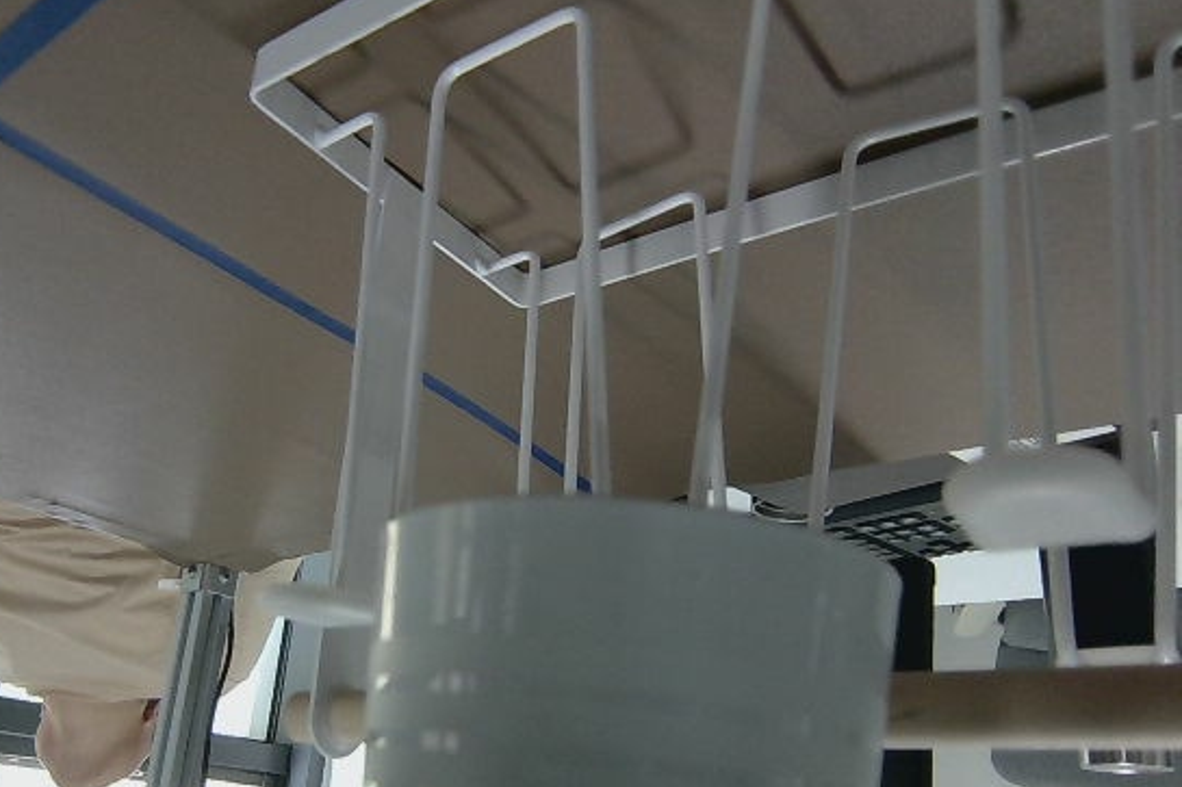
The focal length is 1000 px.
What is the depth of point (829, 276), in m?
0.351
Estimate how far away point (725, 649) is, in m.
0.108
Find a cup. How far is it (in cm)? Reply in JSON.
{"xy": [630, 699], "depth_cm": 10.6}
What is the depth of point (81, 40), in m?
0.274
